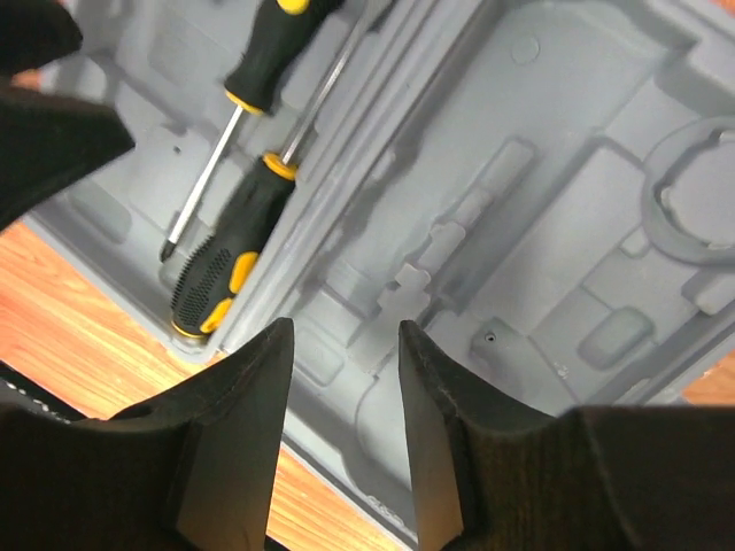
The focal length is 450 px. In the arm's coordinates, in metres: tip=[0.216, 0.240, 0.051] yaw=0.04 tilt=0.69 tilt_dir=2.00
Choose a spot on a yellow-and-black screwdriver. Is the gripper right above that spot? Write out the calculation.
Yellow-and-black screwdriver: at (287, 23)
Where the gripper would land: (366, 309)
Offset right in the picture ≈ -0.022 m
Offset up in the picture ≈ 0.098 m
Picture right, in the arm's axes = (cos(yaw), sin(yaw)) = (cos(0.04), sin(0.04)) = (0.999, 0.040)
Picture up, in the arm's axes = (-sin(yaw), cos(yaw)) = (-0.040, 0.999)
Move = offset right × picture right + offset up × picture up = -0.022 × (0.999, 0.040) + 0.098 × (-0.040, 0.999) = (-0.026, 0.097) m
Target = tip + move = (0.216, 0.240) + (-0.026, 0.097) = (0.190, 0.337) m
Distance to move = √((-0.026)² + 0.097²) = 0.100 m
Lined up (within 0.02 m)? 0.100 ≥ 0.02, so no
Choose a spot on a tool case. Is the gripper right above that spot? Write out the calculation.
Tool case: at (517, 183)
Where the gripper would land: (366, 309)
Offset right in the picture ≈ 0.051 m
Offset up in the picture ≈ 0.049 m
Picture right, in the arm's axes = (cos(yaw), sin(yaw)) = (cos(0.04), sin(0.04)) = (0.999, 0.040)
Picture up, in the arm's axes = (-sin(yaw), cos(yaw)) = (-0.040, 0.999)
Move = offset right × picture right + offset up × picture up = 0.051 × (0.999, 0.040) + 0.049 × (-0.040, 0.999) = (0.049, 0.051) m
Target = tip + move = (0.216, 0.240) + (0.049, 0.051) = (0.265, 0.291) m
Distance to move = √(0.049² + 0.051²) = 0.071 m
Lined up (within 0.02 m)? 0.071 ≥ 0.02, so no
